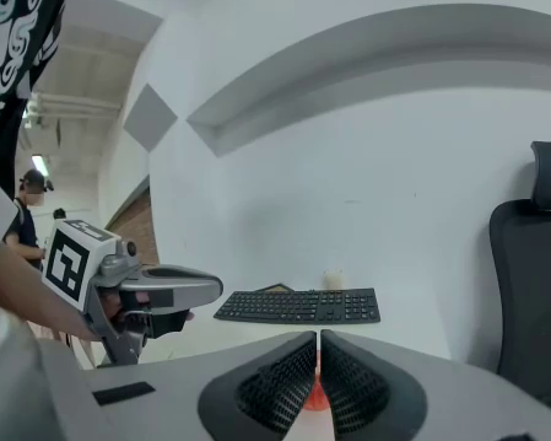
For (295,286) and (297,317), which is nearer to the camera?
(297,317)

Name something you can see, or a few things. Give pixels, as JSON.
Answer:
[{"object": "apple", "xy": [312, 396]}]

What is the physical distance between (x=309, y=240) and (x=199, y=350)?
451mm

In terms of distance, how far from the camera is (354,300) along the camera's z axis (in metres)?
0.415

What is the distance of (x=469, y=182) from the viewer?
29.8cm

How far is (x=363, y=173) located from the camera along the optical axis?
0.481 metres

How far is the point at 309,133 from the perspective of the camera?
587mm

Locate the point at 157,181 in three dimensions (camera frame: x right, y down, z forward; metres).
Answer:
(-0.649, -0.219, 0.976)

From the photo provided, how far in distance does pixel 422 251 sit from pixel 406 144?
292 millimetres

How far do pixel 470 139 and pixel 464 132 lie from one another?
2.5cm

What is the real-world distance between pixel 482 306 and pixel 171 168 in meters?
1.260

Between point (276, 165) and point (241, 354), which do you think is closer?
point (241, 354)

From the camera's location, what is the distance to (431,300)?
1.136ft

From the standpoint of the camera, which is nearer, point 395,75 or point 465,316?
point 465,316

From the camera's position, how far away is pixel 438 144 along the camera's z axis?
13.52 inches

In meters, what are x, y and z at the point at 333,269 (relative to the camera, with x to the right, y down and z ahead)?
(0.181, 0.157, 0.557)

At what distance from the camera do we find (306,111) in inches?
23.27

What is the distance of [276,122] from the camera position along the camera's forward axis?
26.52 inches
